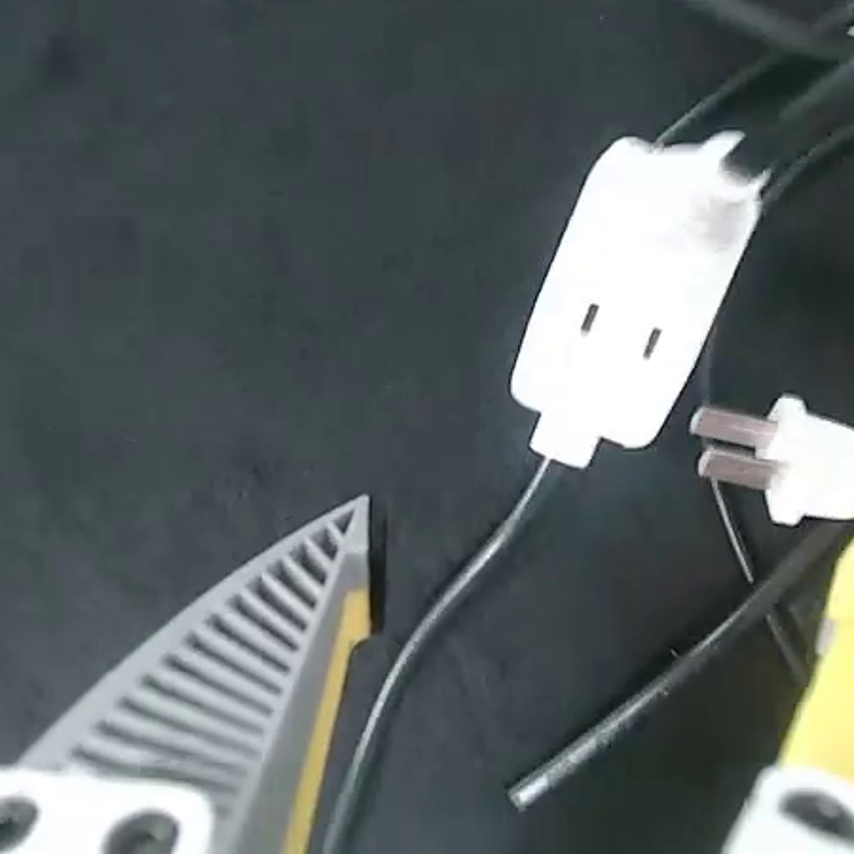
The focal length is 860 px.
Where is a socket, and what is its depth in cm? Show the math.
Pixel: (623, 304)
Edges: (554, 256), (711, 324)
Size in pixels = sqrt((711 - 554)^2 + (324 - 256)^2) = 171 px
Physical size ≈ 3.0 cm
Distance from the camera = focal length * physical size / size in pixels = 860 * 3.0 / 171 = 15.1 cm
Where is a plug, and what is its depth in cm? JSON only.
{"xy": [824, 471], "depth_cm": 16.1}
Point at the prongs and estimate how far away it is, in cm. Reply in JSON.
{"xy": [739, 469], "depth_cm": 16.3}
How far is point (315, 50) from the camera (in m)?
0.177
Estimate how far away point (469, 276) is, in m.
0.176
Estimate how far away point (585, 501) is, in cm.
17.7
